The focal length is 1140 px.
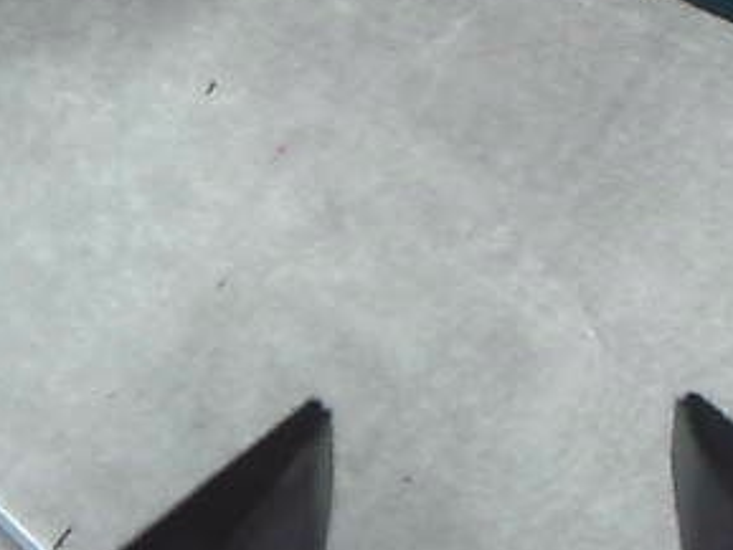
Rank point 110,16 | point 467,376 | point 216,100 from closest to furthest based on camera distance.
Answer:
1. point 467,376
2. point 216,100
3. point 110,16

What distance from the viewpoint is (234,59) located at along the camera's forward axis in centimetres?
41.8

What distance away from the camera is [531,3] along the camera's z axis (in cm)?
37.0

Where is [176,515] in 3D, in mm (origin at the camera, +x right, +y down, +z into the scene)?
(-16, 20, 100)

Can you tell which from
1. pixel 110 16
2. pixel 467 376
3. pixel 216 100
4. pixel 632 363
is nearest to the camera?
pixel 632 363

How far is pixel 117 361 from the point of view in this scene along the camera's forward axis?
1.300 ft

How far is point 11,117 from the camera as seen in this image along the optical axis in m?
0.457

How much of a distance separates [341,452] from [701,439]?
0.810 ft

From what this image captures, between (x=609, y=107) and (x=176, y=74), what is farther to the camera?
(x=176, y=74)

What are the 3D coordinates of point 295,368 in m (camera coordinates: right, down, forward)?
(-0.022, 0.029, 0.365)

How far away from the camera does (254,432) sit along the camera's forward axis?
365 mm

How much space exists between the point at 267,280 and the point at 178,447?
5.8 cm

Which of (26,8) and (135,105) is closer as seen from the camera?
(135,105)

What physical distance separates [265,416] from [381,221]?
7.0cm

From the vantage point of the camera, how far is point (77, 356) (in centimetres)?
40.5

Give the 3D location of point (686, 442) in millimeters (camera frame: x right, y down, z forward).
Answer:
(31, 17, 112)

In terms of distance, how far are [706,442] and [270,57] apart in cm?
32.5

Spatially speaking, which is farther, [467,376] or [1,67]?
[1,67]

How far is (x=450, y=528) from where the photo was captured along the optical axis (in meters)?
0.327

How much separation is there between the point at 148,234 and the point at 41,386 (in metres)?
0.061

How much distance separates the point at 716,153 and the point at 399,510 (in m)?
0.138

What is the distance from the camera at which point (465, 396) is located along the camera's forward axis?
33.7 cm

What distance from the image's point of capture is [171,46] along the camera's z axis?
0.433 meters
